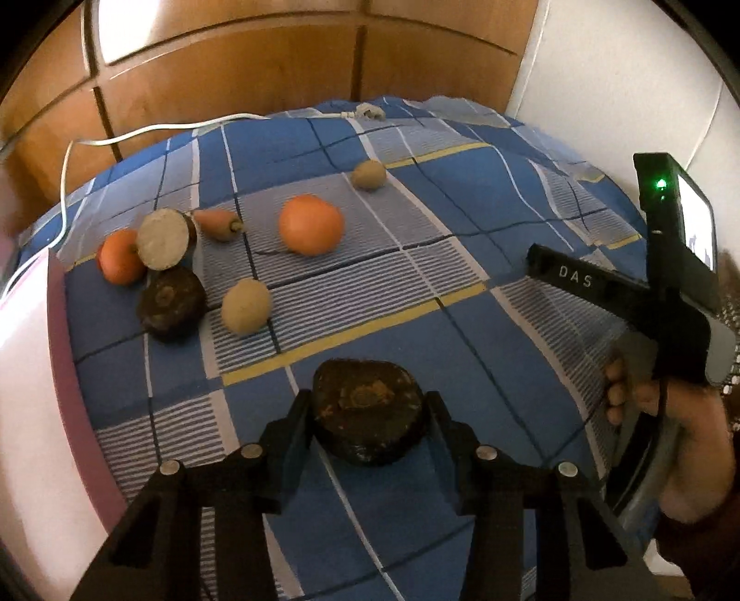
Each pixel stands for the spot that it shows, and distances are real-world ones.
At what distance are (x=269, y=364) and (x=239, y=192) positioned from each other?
16.1cm

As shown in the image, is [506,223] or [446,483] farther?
[506,223]

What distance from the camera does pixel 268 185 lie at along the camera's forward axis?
21.1 centimetres

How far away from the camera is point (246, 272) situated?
0.163 meters

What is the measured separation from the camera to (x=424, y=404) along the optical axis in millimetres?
109

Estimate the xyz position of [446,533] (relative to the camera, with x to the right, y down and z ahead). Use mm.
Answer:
(34, 92, 95)

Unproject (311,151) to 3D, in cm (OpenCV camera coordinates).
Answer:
(-5.7, -17.0, 24.3)

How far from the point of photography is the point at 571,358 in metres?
0.149

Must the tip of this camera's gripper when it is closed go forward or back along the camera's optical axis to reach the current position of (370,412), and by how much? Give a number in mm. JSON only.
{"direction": "back", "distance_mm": 28}

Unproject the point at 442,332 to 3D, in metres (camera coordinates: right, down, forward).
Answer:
(0.041, 0.006, 0.153)

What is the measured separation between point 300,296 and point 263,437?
0.090 metres

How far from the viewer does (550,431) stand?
0.122 metres

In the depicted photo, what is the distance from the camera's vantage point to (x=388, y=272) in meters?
0.172

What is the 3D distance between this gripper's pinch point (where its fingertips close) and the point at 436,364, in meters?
0.040

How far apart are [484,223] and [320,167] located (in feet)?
0.506

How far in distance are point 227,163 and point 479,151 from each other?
260 mm

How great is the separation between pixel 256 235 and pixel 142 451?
15.5 centimetres

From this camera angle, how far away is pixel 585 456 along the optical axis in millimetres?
113

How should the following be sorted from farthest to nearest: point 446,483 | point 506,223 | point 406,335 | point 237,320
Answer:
point 506,223 > point 406,335 > point 237,320 > point 446,483

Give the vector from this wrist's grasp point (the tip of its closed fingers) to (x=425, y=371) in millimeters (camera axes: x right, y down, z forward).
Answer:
(29, -10, 9)

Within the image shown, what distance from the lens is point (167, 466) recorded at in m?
0.061

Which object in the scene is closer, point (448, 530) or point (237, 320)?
point (448, 530)

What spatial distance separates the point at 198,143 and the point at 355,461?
35.6cm

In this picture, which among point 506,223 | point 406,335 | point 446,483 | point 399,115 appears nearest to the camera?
point 446,483

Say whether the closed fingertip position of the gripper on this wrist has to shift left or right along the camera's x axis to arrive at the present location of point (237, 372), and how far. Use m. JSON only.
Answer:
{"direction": "left", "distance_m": 0.064}

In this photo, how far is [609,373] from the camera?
14.1cm

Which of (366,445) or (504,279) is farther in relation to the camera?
(504,279)
